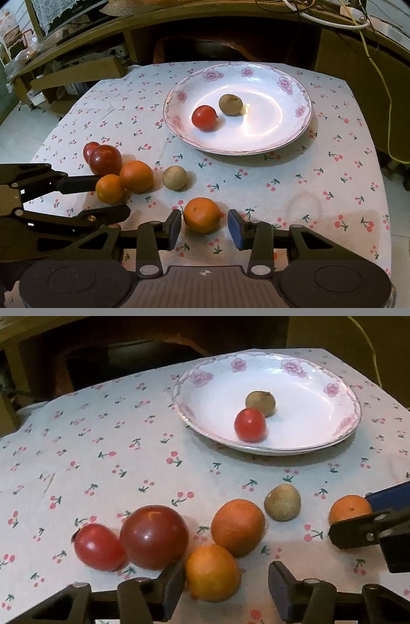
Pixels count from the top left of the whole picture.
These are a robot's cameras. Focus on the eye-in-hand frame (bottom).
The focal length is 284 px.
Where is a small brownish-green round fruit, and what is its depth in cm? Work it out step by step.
Pixel: (283, 502)
Edge pixels: (274, 488), (292, 519)
Apparent span = sqrt((292 - 274)^2 + (519 - 488)^2) = 36 px
True span ≈ 2.5 cm
Depth = focal length * true span / apparent span = 284 * 2.5 / 36 = 19.7 cm
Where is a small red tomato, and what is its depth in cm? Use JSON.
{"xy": [98, 547], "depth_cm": 16.1}
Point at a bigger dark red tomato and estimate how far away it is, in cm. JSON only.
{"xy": [154, 536], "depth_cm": 15.6}
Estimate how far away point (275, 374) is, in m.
0.311
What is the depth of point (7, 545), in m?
0.180
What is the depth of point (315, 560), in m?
0.181
